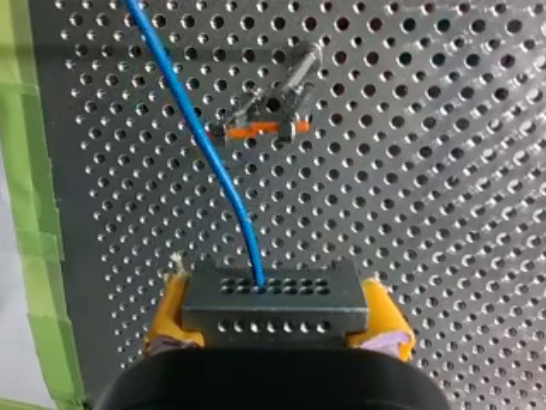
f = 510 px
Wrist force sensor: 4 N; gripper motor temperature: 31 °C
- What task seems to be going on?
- The gripper seems to be handling a blue cable at a dark block with holes, perhaps to plug it in or route it.
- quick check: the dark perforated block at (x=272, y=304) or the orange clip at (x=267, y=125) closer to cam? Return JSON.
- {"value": "dark perforated block"}
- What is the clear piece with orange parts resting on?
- It is resting on the metal surface full of holes.
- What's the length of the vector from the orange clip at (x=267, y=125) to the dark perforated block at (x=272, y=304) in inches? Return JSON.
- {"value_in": 3.8}
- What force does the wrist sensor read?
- 4 N
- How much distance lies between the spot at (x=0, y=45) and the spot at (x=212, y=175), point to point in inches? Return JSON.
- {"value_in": 7.0}
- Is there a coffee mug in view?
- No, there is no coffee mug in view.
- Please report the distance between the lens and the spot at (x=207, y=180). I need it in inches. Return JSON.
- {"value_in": 15.2}
